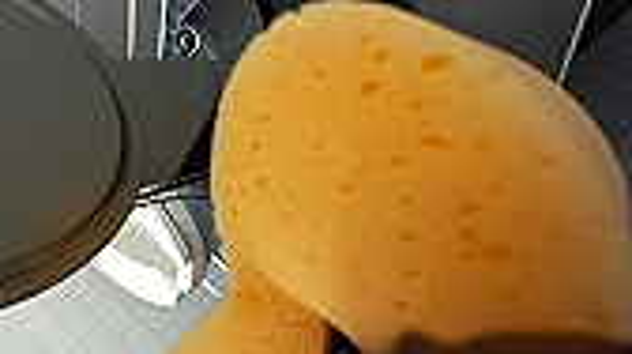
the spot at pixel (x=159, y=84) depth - 0.201 meters
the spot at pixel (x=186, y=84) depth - 0.208 meters
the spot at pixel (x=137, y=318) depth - 1.089 meters
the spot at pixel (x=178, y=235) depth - 0.642 meters
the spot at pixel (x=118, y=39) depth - 1.111 meters
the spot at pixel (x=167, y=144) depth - 0.200 meters
